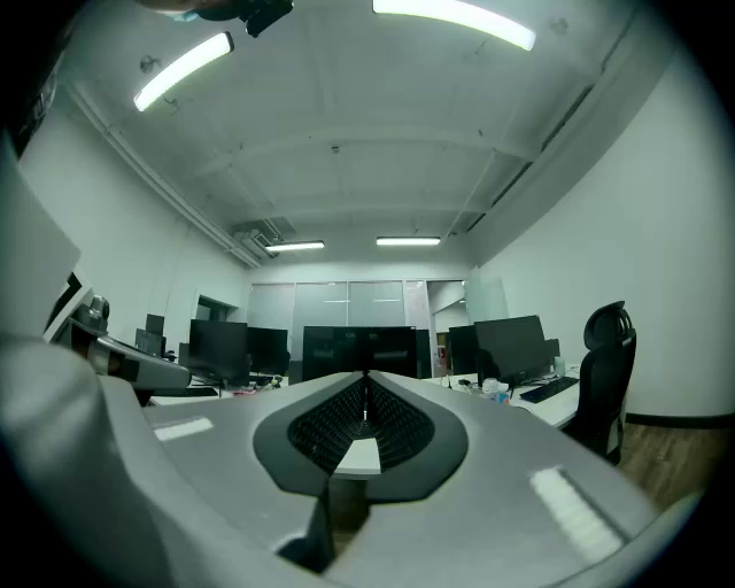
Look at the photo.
Compared with the surface at (518,385), the surface at (497,200) is farther from the lens by 1.75 metres.
Compared with the surface at (295,153), the surface at (492,216) is farther from the lens by 0.90 metres.
Compared with the surface at (401,184), the surface at (292,337) is farther from the lens by 0.65 metres.
